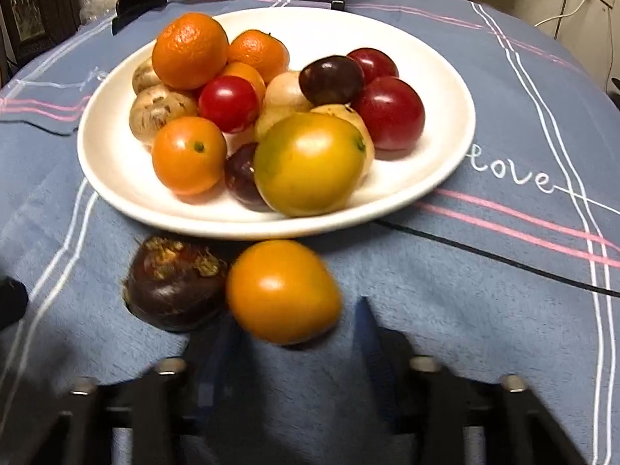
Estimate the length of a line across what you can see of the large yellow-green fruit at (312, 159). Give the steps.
True span: about 3.6 cm
Edge pixels: (302, 111), (324, 214)
Span in pixels = sqrt((324 - 302)^2 + (214 - 111)^2) = 105 px
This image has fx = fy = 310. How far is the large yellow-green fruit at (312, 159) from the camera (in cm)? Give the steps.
Distance = focal length * true span / span in pixels = 310 * 3.6 / 105 = 10.6 cm
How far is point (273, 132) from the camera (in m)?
0.105
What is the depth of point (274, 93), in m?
0.166
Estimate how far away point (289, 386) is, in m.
0.107
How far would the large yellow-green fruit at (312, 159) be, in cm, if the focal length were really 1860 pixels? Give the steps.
Distance = focal length * true span / span in pixels = 1860 * 3.6 / 105 = 63.8 cm
